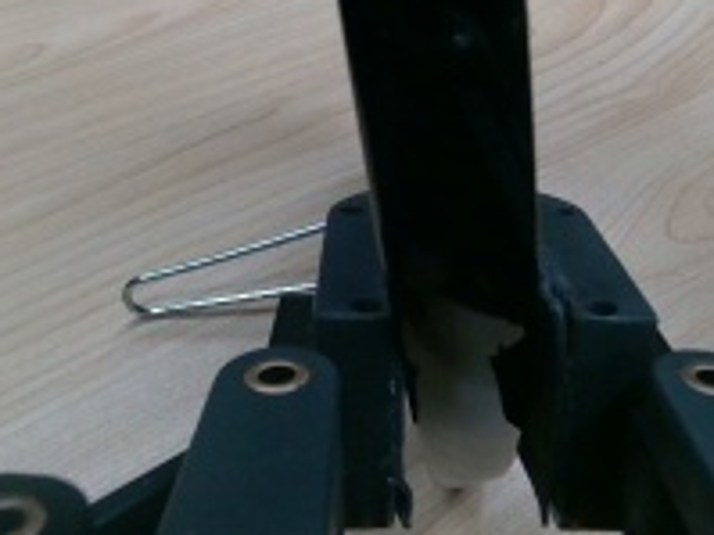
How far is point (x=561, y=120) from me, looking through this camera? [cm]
28.0 centimeters.

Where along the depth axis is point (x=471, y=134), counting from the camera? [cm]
6.8 centimeters from the camera.

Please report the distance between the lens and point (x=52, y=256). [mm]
The depth is 218 millimeters.

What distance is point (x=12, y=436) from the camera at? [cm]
Estimated at 17.7 centimeters.

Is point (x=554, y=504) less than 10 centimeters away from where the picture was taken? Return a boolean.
true

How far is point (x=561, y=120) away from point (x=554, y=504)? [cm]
Approximately 21.9 centimeters.

